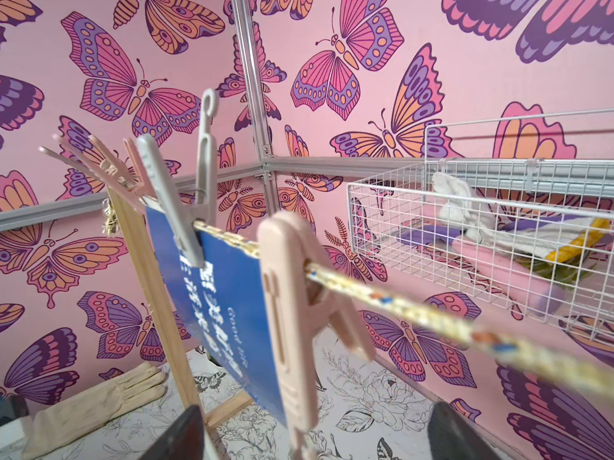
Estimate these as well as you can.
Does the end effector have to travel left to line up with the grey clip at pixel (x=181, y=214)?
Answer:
Yes
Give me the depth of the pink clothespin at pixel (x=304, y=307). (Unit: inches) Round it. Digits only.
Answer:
3
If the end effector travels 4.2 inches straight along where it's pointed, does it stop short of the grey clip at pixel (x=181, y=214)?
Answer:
No
